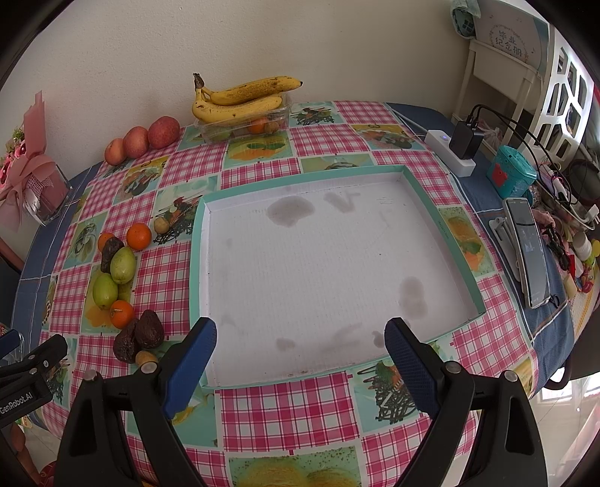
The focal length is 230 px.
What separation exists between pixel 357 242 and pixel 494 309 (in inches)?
7.97

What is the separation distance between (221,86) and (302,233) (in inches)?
16.94

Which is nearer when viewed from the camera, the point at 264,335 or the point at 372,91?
the point at 264,335

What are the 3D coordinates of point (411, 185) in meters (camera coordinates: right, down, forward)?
(0.159, -0.103, 0.288)

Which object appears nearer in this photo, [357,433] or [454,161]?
[357,433]

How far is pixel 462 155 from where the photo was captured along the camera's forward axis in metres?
0.301

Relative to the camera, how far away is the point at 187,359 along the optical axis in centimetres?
7.5

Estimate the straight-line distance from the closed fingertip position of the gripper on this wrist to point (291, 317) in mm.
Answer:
95

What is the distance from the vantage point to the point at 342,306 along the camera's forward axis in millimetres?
225

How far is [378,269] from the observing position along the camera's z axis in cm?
24.3

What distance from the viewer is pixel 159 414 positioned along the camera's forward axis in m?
0.047

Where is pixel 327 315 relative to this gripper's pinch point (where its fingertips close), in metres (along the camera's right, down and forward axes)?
(0.027, 0.021, 0.092)

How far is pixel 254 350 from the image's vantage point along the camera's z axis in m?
0.207

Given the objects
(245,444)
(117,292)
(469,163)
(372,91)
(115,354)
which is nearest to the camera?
(245,444)

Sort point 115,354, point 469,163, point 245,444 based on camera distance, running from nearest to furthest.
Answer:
1. point 245,444
2. point 115,354
3. point 469,163

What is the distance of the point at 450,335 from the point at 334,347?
5.18 inches

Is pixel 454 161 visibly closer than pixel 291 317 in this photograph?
No

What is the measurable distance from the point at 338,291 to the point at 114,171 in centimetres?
57.4

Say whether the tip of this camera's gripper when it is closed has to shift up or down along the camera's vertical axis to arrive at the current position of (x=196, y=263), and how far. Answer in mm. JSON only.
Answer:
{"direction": "up", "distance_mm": 30}

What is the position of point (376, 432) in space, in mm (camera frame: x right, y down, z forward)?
(70, 158, 154)

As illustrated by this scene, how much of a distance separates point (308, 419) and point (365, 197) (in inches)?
10.70

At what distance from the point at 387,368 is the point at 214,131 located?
440 millimetres

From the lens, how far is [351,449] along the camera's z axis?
147mm

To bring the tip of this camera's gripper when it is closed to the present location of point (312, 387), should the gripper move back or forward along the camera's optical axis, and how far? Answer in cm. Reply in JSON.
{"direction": "forward", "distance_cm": 5.8}

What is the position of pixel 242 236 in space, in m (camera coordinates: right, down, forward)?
(-0.069, -0.026, 0.274)

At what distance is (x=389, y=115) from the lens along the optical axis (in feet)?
1.412

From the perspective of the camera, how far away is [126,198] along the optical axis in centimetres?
33.5
